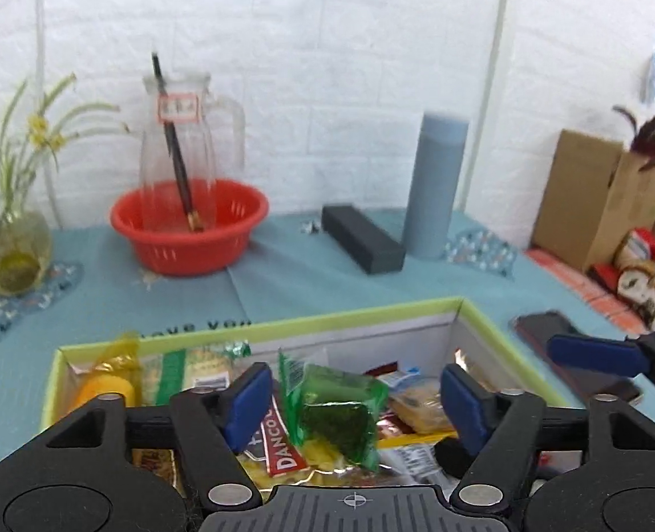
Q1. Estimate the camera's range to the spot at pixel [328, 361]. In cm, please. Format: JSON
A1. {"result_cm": 28.3}

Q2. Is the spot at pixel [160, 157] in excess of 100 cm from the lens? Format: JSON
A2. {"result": false}

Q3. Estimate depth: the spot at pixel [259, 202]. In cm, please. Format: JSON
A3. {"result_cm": 49.9}

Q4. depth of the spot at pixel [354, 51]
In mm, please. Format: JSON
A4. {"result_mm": 540}

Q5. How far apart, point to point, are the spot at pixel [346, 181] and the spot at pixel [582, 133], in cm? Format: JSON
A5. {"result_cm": 48.3}

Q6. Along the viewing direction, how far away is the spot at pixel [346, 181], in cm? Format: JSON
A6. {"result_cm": 64.3}

